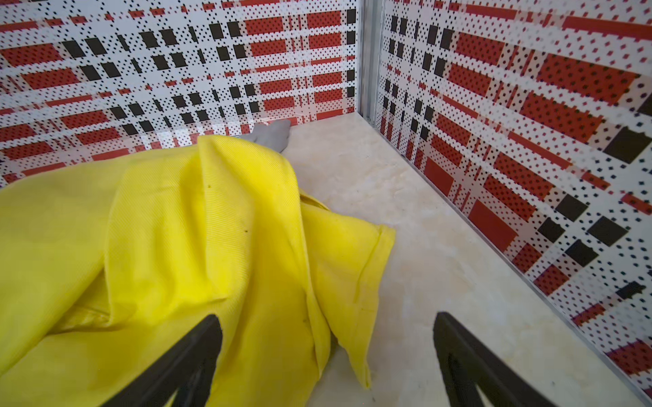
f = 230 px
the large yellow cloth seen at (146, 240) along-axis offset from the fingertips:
70mm
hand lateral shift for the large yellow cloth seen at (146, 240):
left: 128mm
